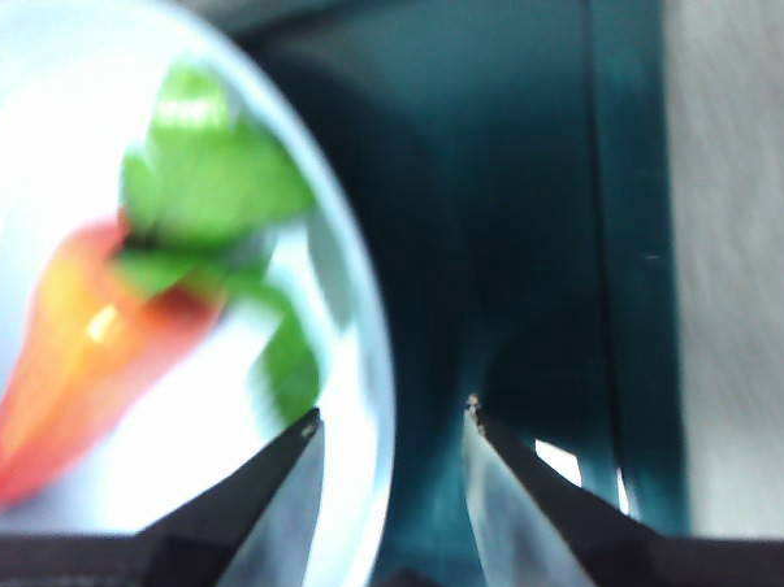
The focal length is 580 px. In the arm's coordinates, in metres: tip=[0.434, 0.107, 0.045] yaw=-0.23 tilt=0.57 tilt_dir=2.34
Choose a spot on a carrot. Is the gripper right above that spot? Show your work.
Carrot: at (79, 357)
Going straight down, the gripper lands at: (444, 424)
Gap right in the picture ≈ -0.074 m
Gap up in the picture ≈ 0.016 m
Picture right, in the arm's axes = (cos(yaw), sin(yaw)) = (cos(-0.23), sin(-0.23)) = (0.974, -0.228)
Picture up, in the arm's axes = (-sin(yaw), cos(yaw)) = (0.228, 0.974)
Move = gap right · picture right + gap up · picture up = -0.074 · (0.974, -0.228) + 0.016 · (0.228, 0.974) = (-0.068, 0.032) m
New position = tip + move = (0.434, 0.107) + (-0.068, 0.032) = (0.366, 0.139) m
Length of the move = √((-0.068)² + 0.032²) = 0.075 m
Lined up (within 0.02 m)? 0.075 ≥ 0.02, so no
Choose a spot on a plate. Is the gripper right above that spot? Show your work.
Plate: at (360, 391)
Going straight down, the gripper lands at: (444, 424)
Gap right in the picture ≈ -0.020 m
Gap up in the picture ≈ 0.007 m
Picture right, in the arm's axes = (cos(yaw), sin(yaw)) = (cos(-0.23), sin(-0.23)) = (0.974, -0.228)
Picture up, in the arm's axes = (-sin(yaw), cos(yaw)) = (0.228, 0.974)
Move = gap right · picture right + gap up · picture up = -0.020 · (0.974, -0.228) + 0.007 · (0.228, 0.974) = (-0.018, 0.011) m
New position = tip + move = (0.434, 0.107) + (-0.018, 0.011) = (0.416, 0.118) m
Length of the move = √((-0.018)² + 0.011²) = 0.021 m
Lined up (within 0.02 m)? 0.021 ≥ 0.02, so no
